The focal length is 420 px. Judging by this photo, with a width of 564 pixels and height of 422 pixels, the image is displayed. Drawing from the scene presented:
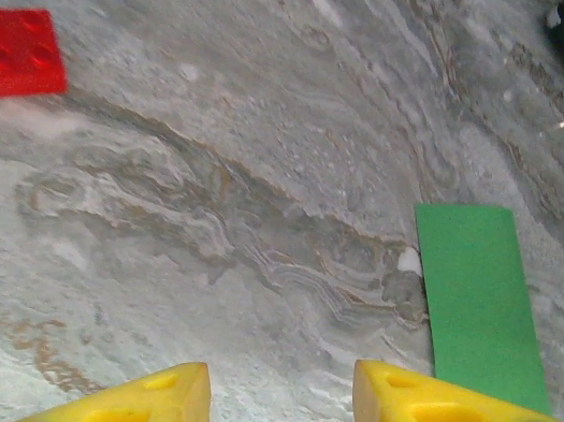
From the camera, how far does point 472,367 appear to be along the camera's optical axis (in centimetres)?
28.1

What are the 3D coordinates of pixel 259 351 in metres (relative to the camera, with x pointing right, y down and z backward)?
(-0.012, 0.074, -0.219)

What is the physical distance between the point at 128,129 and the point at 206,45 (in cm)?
7.1

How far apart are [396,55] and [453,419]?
28.8 cm

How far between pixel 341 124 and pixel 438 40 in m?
0.130

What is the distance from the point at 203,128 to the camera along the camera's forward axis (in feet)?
0.762

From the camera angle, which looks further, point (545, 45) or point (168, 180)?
point (545, 45)

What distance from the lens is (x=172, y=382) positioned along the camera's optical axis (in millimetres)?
79

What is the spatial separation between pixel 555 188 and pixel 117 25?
14.20 inches

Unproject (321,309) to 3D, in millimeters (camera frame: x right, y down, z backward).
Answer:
(23, 57, -241)

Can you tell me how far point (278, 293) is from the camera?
231 mm

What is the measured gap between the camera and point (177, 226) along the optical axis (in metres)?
0.215

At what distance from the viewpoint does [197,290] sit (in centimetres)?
21.2

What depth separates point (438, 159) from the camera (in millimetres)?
308

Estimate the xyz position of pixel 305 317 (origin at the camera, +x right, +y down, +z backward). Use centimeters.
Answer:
(1.3, 6.0, -23.5)

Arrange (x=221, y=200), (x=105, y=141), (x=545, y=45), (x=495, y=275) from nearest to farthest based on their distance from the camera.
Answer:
(x=105, y=141)
(x=221, y=200)
(x=495, y=275)
(x=545, y=45)

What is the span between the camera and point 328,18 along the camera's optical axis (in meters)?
0.289

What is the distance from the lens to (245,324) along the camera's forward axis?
219 millimetres

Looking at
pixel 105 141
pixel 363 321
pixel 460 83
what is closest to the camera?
pixel 105 141

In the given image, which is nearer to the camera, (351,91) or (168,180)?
(168,180)

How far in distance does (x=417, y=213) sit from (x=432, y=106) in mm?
86

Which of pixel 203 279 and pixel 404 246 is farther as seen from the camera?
pixel 404 246

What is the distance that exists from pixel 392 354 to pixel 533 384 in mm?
131
